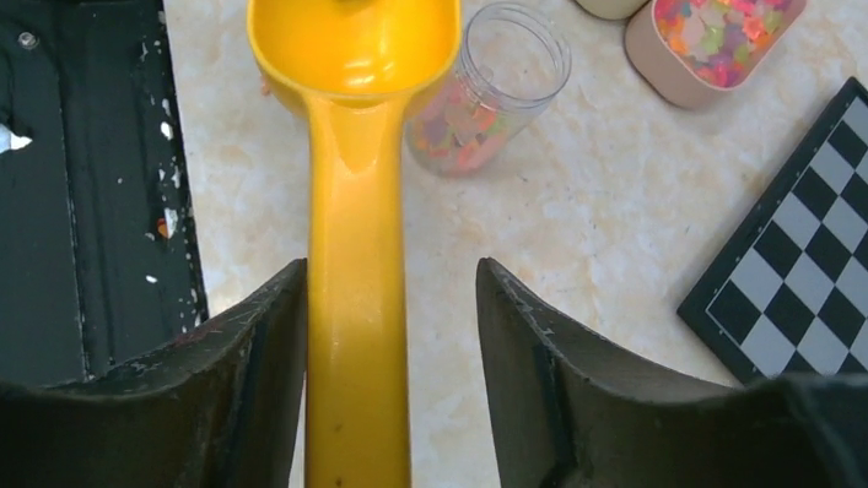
**Question:** How far is it, along the gripper's heading, from the fingertips to the chessboard located at (806,301)?
**Answer:** 11.9cm

**Question:** Is 20cm more than the distance from the fingertips to the yellow scoop located at (357,49)?
**Answer:** yes

**Question:** Is the gripper currently to the right of the chessboard located at (806,301), so that it must move left?
**Answer:** no

